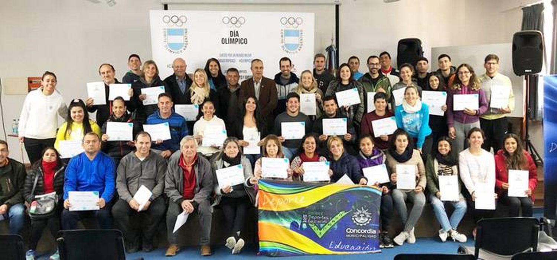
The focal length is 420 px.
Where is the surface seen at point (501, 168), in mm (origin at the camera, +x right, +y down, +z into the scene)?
(2418, 415, 4535)

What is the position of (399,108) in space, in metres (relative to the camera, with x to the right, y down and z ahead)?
(1.41, -0.25, 4.88)

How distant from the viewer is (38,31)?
686 cm

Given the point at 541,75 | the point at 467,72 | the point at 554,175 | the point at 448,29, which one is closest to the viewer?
the point at 554,175

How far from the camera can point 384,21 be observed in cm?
739

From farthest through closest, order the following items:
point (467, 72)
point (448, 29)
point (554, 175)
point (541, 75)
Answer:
point (448, 29) → point (541, 75) → point (467, 72) → point (554, 175)

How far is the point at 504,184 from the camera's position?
14.6ft

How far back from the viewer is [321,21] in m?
7.15

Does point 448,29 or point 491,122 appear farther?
point 448,29

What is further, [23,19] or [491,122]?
[23,19]

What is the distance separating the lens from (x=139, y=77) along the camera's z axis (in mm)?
5285

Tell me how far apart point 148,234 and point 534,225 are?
3410 mm

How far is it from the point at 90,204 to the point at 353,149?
9.57 feet

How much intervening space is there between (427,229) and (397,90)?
1667 millimetres

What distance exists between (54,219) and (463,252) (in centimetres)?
370

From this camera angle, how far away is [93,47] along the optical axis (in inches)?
274

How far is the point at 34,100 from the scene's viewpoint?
15.6 feet

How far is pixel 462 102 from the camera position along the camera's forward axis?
4941 millimetres

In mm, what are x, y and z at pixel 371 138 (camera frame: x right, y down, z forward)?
(999, 88, 4504)

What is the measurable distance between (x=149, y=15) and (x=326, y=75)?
2.67 meters

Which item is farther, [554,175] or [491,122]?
[491,122]

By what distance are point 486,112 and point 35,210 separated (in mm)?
5090

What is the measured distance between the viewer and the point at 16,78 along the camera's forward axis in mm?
6879
